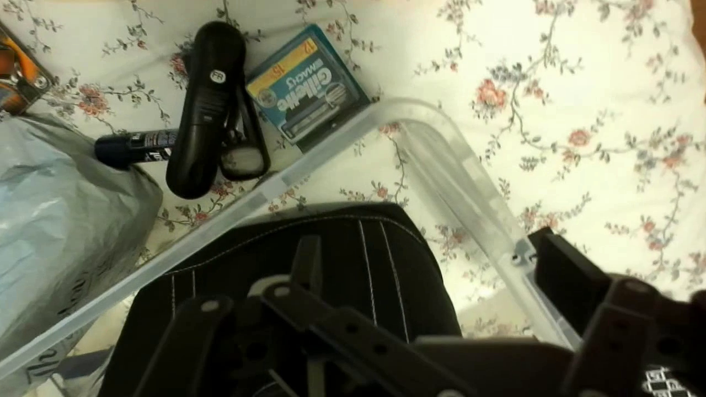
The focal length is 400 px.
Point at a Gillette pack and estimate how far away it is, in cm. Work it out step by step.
Position in the image: (305, 91)
Edges: (267, 118), (342, 61)
Size in the image = √((342 - 267)² + (118 - 61)²) = 94 px
Actual size ≈ 10.0 cm
Depth = focal length · actual size / size in the image = 400 · 10.0 / 94 = 42.6 cm
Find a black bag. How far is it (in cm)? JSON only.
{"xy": [381, 272], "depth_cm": 41.1}
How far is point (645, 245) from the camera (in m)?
0.508
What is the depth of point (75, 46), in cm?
43.9
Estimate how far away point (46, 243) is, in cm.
36.0
